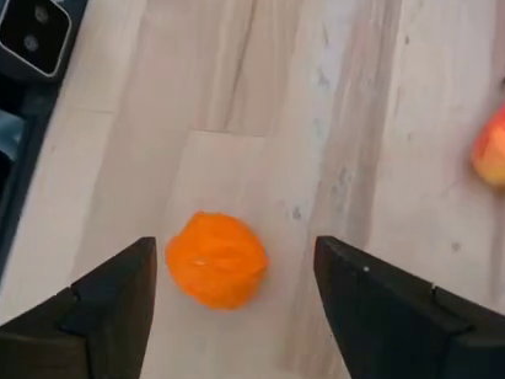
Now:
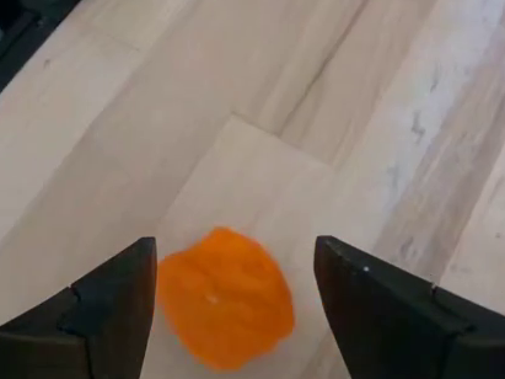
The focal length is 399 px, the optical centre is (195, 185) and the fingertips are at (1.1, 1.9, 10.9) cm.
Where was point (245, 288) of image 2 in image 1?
[226, 251]
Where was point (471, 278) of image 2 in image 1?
[397, 180]
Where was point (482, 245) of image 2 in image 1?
[399, 151]
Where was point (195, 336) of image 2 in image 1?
[200, 293]
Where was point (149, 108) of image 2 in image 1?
[131, 150]
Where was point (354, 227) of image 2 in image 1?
[299, 175]
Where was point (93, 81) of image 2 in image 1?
[88, 147]
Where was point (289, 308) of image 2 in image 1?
[264, 256]
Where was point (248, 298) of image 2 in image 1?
[230, 257]
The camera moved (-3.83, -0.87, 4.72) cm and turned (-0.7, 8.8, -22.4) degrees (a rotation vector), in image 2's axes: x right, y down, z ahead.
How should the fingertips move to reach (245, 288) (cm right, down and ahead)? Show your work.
Same point in image 1: (226, 251)
Lens distortion: small
Without the rotation = (226, 251) rotated by (0.7, -8.8, 22.4) degrees = (139, 241)
Disparity in x = 139 - 245 = -106 px
Pixels from centre = 139 - 195 = -56 px
Depth = (focal length * move right - pixels from centre * move ahead) / disparity = (399 * (-3.83) - (-56) * 4.72) / (-106) = (-1528.17 - (-264.32)) / (-106) = -1263.85 / (-106) = 11.9 cm
Right of the camera = (x - centre x) * depth / focal length = (245 - 195) * 11.9 / 399 = 1.5 cm
Down from the camera = (y - centre y) * depth / focal length = (288 - 185) * 11.9 / 399 = 3.1 cm
Offset = (right, down, depth) - fingertips = (1.5, 3.1, 11.9) - (1.1, 1.9, 10.9) = (0.4, 1.2, 1.0) cm
If I closed now, would that point be between the fingertips? maybe
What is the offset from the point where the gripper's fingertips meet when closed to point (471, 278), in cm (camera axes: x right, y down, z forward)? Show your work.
Same point in image 1: (397, 180)
Lens distortion: small
Without the rotation = (397, 180) rotated by (0.7, -8.8, 22.4) degrees = (315, 237)
Disparity in x = 315 - 471 = -156 px
Pixels from centre = 315 - 195 = 120 px
Depth = (focal length * move right - pixels from centre * move ahead) / disparity = (399 * (-3.83) - 120 * 4.72) / (-156) = (-1528.17 - 566.4) / (-156) = -2094.57 / (-156) = 13.4 cm
Right of the camera = (x - centre x) * depth / focal length = (471 - 195) * 13.4 / 399 = 9.3 cm
Down from the camera = (y - centre y) * depth / focal length = (278 - 185) * 13.4 / 399 = 3.1 cm
Offset = (right, down, depth) - fingertips = (9.3, 3.1, 13.4) - (1.1, 1.9, 10.9) = (8.2, 1.2, 2.5) cm
If I closed now, would that point be between the fingertips? no
